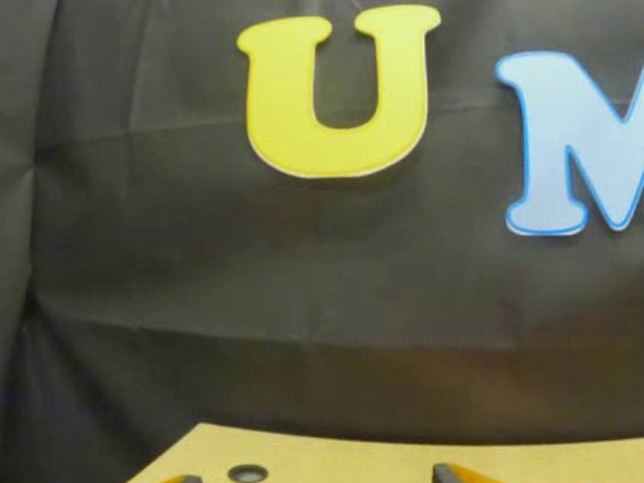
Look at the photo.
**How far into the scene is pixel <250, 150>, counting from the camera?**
Approximately 84.1 cm.

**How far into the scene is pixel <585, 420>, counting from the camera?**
Approximately 65.6 cm.

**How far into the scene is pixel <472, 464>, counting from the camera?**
Approximately 62.7 cm.

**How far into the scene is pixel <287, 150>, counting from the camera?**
Approximately 82.8 cm.

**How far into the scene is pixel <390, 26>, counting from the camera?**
Approximately 81.5 cm.

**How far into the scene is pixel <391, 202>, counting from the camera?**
Approximately 76.0 cm.

